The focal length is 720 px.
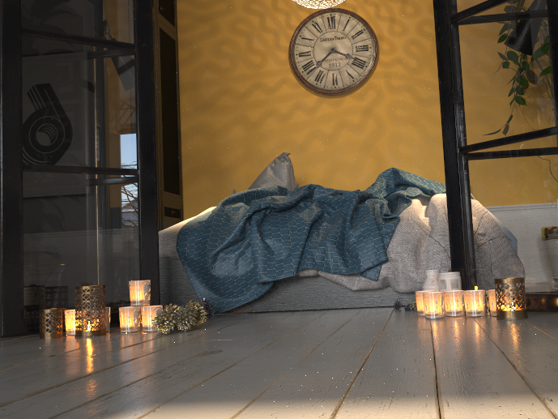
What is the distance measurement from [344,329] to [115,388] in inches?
44.4

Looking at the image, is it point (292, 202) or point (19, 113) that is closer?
point (19, 113)

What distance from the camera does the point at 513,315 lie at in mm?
2429

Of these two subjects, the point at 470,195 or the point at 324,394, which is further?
the point at 470,195

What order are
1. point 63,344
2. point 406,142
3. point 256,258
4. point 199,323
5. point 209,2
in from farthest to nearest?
point 209,2 > point 406,142 > point 256,258 > point 199,323 > point 63,344

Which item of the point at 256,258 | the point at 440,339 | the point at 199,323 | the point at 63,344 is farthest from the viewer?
the point at 256,258

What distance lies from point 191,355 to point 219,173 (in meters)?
4.02

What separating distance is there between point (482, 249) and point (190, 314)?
1159 mm

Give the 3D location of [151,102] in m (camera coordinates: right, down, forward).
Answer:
(-0.56, -0.47, 3.20)

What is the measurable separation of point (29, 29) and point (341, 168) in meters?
3.18

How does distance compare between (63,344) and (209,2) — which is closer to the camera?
(63,344)

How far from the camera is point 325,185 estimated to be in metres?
5.73

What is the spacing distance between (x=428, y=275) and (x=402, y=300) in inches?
22.3

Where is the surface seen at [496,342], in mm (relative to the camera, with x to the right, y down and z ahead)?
(563, 345, 1837)

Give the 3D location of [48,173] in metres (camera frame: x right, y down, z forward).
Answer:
(-0.92, -0.14, 2.93)

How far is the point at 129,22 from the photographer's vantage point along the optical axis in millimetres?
3187

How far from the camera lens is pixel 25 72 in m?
2.92

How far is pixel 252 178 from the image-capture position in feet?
19.2

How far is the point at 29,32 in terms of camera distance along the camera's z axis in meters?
2.94

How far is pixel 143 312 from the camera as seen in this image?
2.75 m

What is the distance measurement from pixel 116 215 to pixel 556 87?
1834 mm

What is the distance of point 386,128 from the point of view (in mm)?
5661

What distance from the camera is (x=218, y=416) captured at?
1129 mm
